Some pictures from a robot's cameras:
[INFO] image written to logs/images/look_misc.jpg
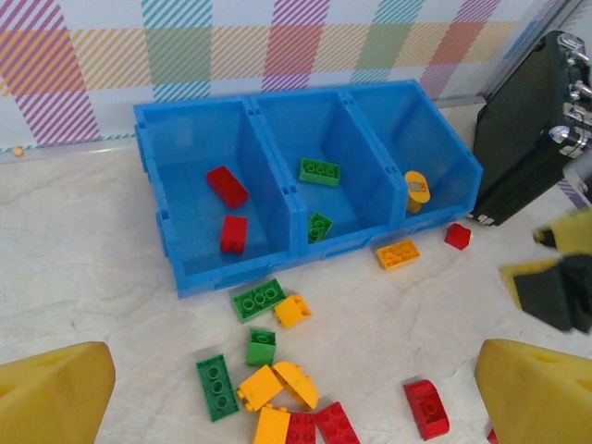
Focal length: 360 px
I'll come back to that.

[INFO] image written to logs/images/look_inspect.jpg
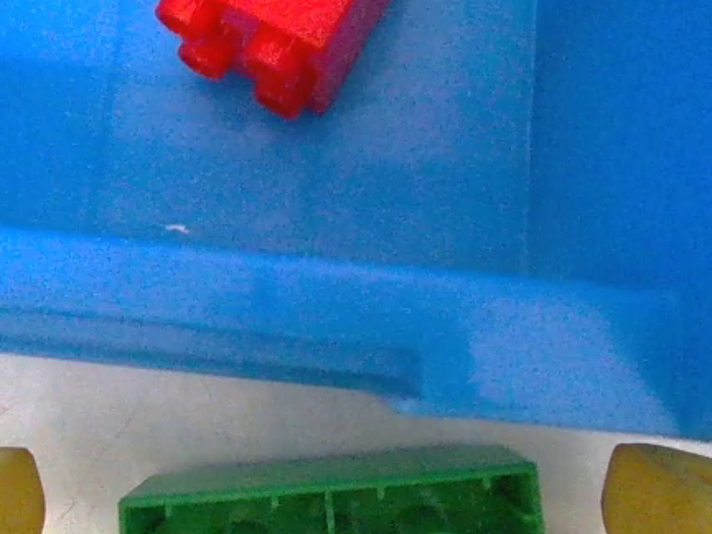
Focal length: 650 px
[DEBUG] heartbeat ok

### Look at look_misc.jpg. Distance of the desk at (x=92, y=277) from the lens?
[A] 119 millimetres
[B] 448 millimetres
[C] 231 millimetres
B

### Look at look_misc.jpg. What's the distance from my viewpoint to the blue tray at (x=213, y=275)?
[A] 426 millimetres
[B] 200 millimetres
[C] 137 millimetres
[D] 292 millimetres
A

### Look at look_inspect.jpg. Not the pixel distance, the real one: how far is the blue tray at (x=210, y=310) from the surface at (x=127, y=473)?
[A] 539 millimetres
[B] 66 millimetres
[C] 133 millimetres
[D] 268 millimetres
B

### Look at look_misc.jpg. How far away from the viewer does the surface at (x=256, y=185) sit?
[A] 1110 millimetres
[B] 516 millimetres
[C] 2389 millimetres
B

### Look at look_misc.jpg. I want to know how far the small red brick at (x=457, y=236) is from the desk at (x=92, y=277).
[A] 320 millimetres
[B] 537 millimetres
B

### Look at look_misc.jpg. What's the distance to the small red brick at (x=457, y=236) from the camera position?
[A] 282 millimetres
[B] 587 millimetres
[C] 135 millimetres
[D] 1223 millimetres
B

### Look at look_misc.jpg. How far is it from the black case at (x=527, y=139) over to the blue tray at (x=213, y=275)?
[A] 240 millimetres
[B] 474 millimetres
B

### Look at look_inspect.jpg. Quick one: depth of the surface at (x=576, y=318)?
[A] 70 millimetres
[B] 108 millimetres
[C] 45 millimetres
A

